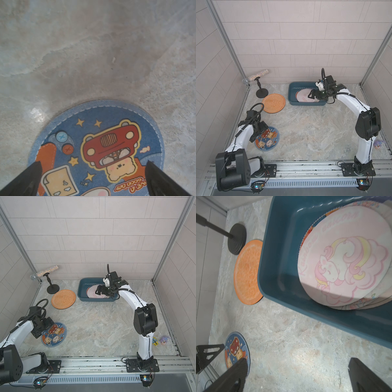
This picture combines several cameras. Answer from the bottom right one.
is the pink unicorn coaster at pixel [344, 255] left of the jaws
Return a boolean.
False
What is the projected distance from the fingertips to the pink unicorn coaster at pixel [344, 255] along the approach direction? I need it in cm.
16.9cm
